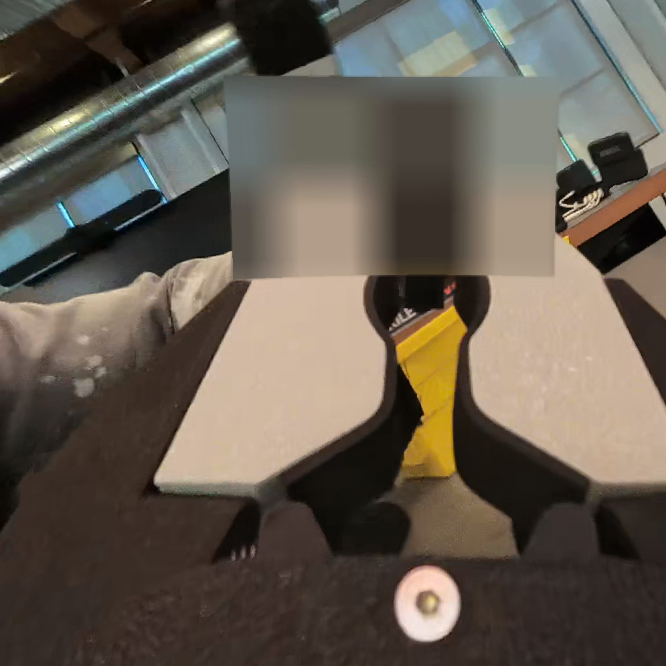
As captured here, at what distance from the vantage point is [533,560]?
0.182 ft

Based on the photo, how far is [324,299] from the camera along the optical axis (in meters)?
0.093

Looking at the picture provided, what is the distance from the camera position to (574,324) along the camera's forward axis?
8.1cm

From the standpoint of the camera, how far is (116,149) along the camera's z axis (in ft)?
14.079

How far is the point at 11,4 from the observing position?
2378 millimetres

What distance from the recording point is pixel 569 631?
5.1 cm

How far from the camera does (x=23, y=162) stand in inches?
147.51
